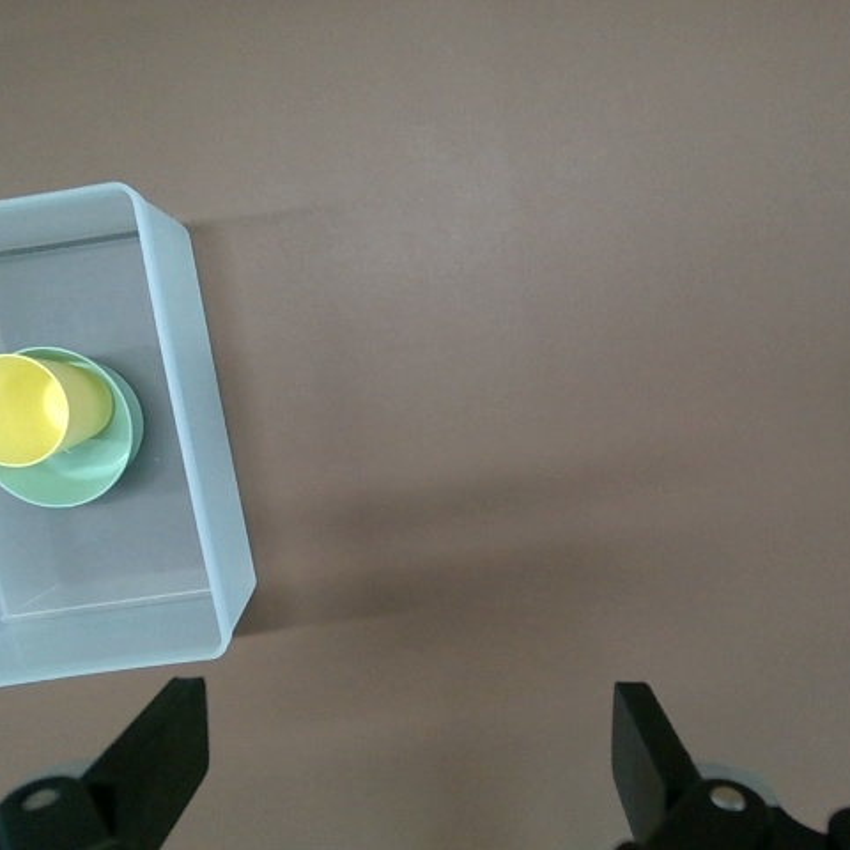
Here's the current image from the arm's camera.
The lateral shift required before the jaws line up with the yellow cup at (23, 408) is 29.6 centimeters to the left.
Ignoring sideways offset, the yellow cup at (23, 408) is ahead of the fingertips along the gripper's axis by 32.2 centimeters.
